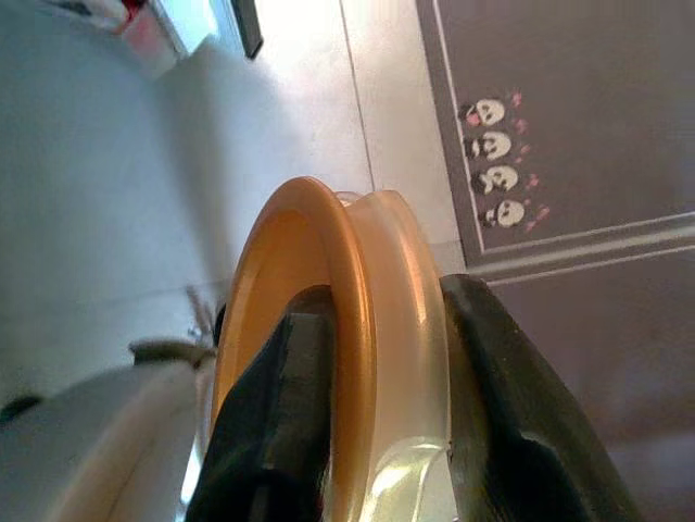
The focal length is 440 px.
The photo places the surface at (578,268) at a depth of 64 cm.
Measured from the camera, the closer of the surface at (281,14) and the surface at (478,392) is the surface at (478,392).
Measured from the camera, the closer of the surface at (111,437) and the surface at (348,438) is the surface at (348,438).
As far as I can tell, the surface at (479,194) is 64 cm from the camera.
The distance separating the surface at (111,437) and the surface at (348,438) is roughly 15 cm.
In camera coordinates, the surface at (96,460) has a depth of 16 cm.
